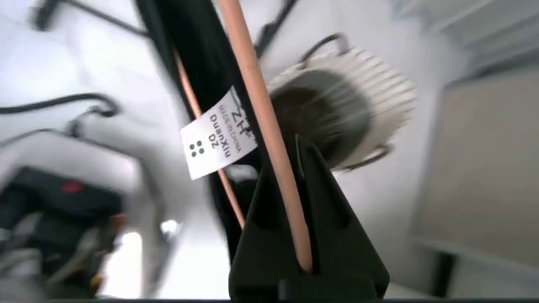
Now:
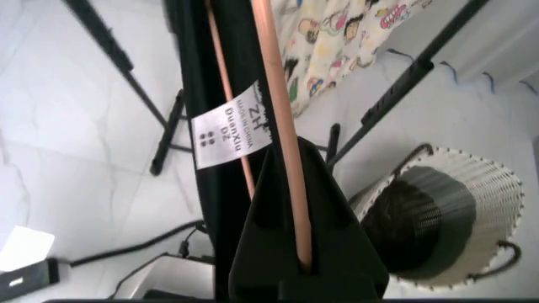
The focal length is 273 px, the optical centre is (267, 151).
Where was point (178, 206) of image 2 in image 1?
[68, 74]
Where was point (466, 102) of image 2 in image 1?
[397, 37]
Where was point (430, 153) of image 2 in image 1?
[341, 54]
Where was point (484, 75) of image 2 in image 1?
[419, 15]
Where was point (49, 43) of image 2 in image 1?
out of view
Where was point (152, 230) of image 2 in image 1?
[30, 94]
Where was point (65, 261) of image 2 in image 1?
out of view
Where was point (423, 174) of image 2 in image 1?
[335, 85]
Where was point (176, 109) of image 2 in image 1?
out of view
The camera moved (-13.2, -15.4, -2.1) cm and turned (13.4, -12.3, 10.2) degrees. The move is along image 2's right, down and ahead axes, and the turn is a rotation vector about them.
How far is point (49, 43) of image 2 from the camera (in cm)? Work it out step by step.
Same point in image 1: out of view, so can't triangulate
Estimated depth ≈ 132.0 cm
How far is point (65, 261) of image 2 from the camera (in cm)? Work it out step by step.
Same point in image 1: out of view, so can't triangulate
Estimated depth ≈ 103.3 cm
